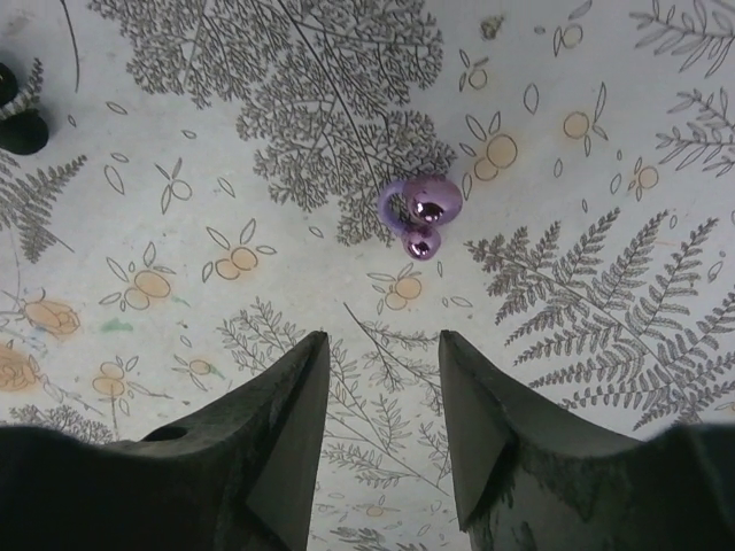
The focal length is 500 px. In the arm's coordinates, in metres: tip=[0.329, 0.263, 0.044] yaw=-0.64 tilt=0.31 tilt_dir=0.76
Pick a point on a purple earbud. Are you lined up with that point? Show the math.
Purple earbud: at (433, 195)
Going straight down, the gripper lands at: (378, 271)
Gap right in the image ≈ 0.019 m
Gap up in the image ≈ 0.034 m
Image right, in the arm's axes = (cos(yaw), sin(yaw)) = (cos(-0.64), sin(-0.64)) = (0.802, -0.597)
Image up, in the arm's axes = (-sin(yaw), cos(yaw)) = (0.597, 0.802)
Move = gap right * image right + gap up * image up = 0.019 * (0.802, -0.597) + 0.034 * (0.597, 0.802) = (0.036, 0.016) m
New position = tip + move = (0.329, 0.263) + (0.036, 0.016) = (0.365, 0.279) m
Distance to move = sqrt(0.036^2 + 0.016^2) = 0.039 m
Lined up (within 0.02 m)? 0.039 >= 0.02, so no
